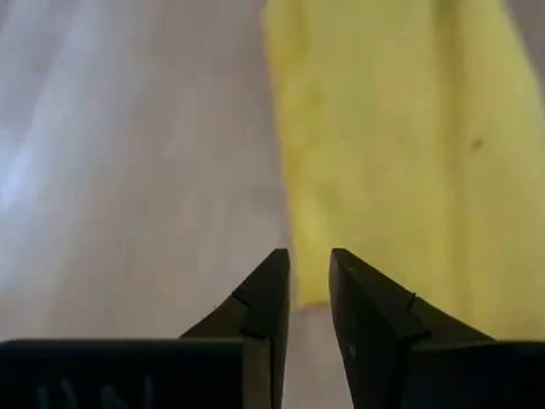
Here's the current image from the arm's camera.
Question: Depth of point (140,91) from the viewer?
Answer: About 10.2 in

Question: Is point (345,147) or is point (469,341) the farther one from the camera?
Answer: Point (345,147)

Question: What is the direct line distance between point (234,60) and point (469,341)?
Answer: About 8.6 in

Question: does point (150,49) sit closer to the lens than point (344,84) does
Answer: No

Question: i need the depth for point (234,118)
Answer: About 8.8 in

Question: For the log: distance between point (345,147) and point (140,91)?
Answer: About 6.1 in

